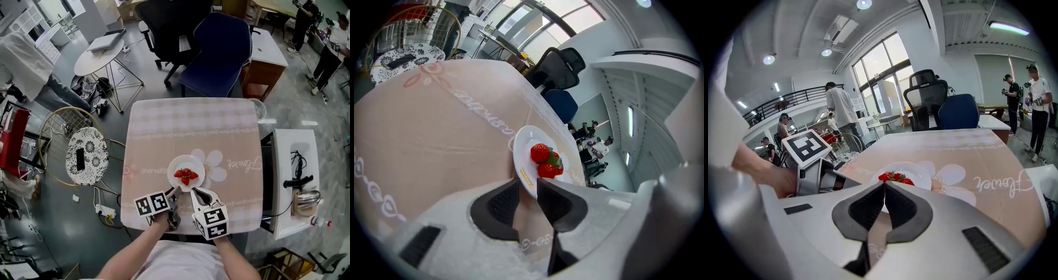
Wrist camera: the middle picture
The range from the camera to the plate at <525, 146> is 147 mm.
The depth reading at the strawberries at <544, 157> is 129 mm.
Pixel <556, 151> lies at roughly 244 mm from the camera.
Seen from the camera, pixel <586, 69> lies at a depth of 2116 mm.
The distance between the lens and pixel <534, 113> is 247 mm.
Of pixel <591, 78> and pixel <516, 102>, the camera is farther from pixel <591, 78>.
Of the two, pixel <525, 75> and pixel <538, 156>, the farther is pixel <525, 75>.
